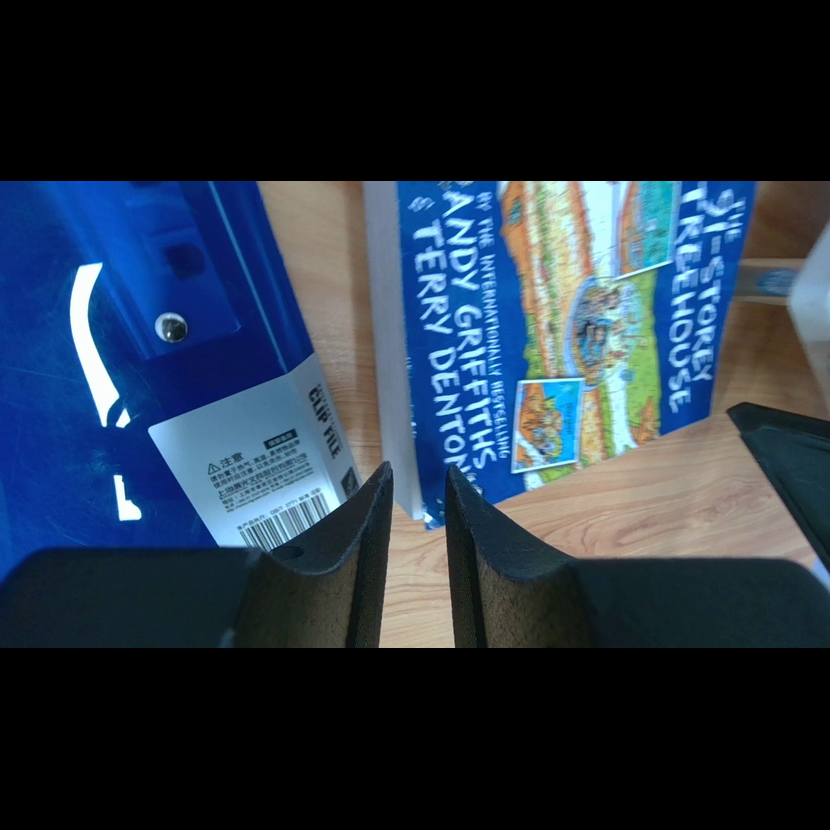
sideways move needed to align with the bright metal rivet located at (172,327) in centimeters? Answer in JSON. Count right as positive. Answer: {"right_cm": -6.7}
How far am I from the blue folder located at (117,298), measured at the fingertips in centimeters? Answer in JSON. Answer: {"value_cm": 10.1}
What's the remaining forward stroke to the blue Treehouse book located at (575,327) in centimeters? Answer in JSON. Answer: {"value_cm": 5.7}
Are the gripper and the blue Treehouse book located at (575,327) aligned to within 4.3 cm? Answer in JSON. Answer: {"value": false}
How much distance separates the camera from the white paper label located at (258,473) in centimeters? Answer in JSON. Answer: {"value_cm": 13.7}
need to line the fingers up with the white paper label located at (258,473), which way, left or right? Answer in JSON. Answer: {"value": "left"}
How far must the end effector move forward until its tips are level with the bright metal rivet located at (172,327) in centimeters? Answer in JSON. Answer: {"value_cm": 1.0}
